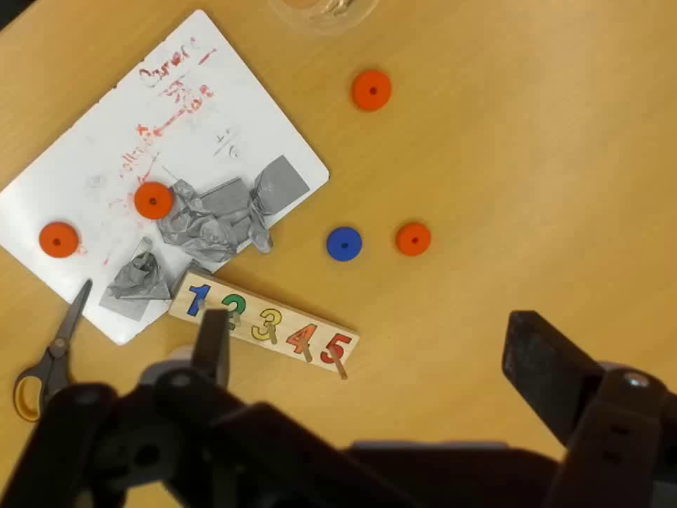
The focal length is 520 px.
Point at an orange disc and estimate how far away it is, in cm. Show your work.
Pixel: (152, 200)
Edges: (135, 191), (170, 209)
Apparent size = √((170 − 135)² + (209 − 191)²) = 39 px
Actual size ≈ 3.8 cm
Distance from the camera = focal length × actual size / apparent size = 520 × 3.8 / 39 = 50.7 cm
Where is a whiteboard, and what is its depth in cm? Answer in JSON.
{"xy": [51, 183], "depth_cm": 50.9}
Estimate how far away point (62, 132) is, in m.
0.49
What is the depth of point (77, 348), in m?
0.59
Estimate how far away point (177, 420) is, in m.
0.10
